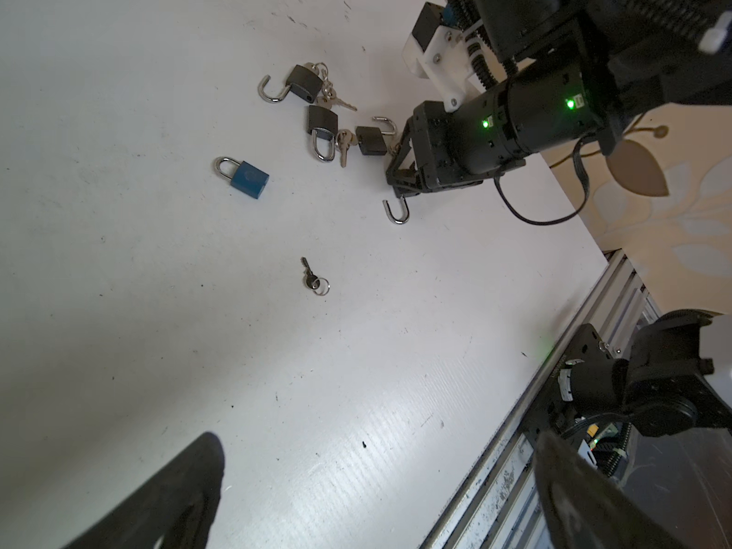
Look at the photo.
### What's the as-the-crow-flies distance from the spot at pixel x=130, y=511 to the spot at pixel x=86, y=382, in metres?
Close to 0.185 m.

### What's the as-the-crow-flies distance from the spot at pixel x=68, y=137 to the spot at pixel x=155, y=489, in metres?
Close to 0.276 m.

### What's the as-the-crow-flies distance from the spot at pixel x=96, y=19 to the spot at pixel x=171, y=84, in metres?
Close to 0.072 m.

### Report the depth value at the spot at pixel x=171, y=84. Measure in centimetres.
I'd estimate 28.3 cm.

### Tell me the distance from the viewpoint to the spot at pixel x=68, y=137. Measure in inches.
I'd estimate 9.4 in.

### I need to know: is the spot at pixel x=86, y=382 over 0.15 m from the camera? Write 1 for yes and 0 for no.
1

